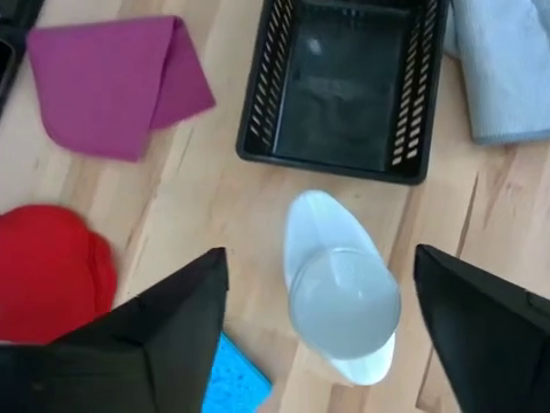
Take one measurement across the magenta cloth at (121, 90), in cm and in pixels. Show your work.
True size ≈ 12.6 cm
Opposite edges: (39, 99), (206, 82)
Apparent size = sqrt((206 - 39)^2 + (99 - 82)^2) = 168 px
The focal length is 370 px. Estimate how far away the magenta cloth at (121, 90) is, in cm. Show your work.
Depth = focal length * true size / apparent size = 370 * 12.6 / 168 = 27.8 cm
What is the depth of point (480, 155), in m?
0.27
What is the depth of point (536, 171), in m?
0.27
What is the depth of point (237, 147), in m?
0.22
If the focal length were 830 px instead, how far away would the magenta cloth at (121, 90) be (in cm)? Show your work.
Depth = focal length * true size / apparent size = 830 * 12.6 / 168 = 62.2 cm
